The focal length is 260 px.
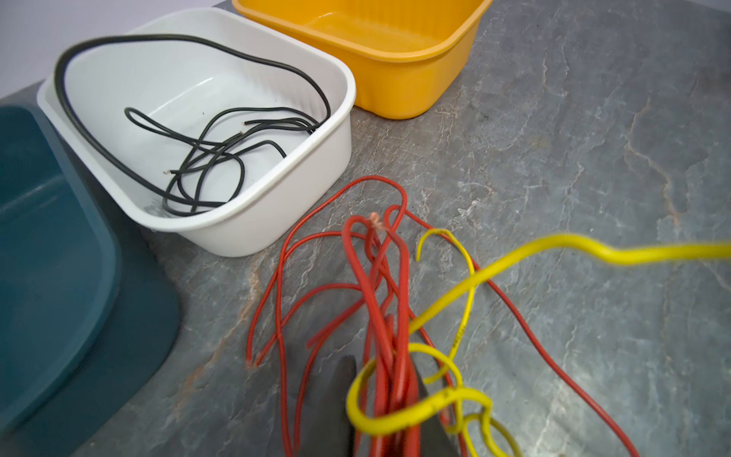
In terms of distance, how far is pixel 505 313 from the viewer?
0.163 metres

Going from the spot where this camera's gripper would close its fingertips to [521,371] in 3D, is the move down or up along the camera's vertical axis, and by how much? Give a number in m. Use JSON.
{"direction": "down", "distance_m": 0.027}

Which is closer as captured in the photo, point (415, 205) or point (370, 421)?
point (370, 421)

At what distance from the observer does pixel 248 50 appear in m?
0.251

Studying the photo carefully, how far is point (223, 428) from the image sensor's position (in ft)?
0.470

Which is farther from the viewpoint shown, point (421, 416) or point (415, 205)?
point (415, 205)

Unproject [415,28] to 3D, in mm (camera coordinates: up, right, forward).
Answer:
(223, 55, 312)

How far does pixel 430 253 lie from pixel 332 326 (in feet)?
0.269

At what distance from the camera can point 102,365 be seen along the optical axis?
0.118 meters

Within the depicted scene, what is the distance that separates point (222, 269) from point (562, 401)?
0.226 meters

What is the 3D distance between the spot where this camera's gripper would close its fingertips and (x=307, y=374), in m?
0.076

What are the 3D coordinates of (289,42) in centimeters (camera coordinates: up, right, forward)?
(13.8, -6.6, 20.9)

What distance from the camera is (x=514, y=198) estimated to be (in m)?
0.203

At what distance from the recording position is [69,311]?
17.8 cm

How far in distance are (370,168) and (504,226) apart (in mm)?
116

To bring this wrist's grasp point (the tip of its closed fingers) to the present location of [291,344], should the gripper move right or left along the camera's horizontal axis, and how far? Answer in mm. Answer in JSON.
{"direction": "left", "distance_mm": 48}

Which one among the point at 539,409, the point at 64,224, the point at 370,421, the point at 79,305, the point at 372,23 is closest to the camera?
the point at 370,421

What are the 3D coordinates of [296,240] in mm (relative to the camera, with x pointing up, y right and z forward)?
(-11, -56, 197)

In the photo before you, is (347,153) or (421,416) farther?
(347,153)

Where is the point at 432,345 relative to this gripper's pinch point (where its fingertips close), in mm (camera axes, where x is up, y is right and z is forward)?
(-17, 38, 61)

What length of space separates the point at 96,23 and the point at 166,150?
300mm

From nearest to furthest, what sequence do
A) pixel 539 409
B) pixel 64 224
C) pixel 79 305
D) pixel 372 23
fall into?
pixel 539 409 → pixel 79 305 → pixel 64 224 → pixel 372 23

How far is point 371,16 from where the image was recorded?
33.5cm

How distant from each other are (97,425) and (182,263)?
3.63 inches

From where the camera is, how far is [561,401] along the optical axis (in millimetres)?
139

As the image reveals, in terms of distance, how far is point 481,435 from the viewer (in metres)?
0.134

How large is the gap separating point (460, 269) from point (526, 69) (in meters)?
0.241
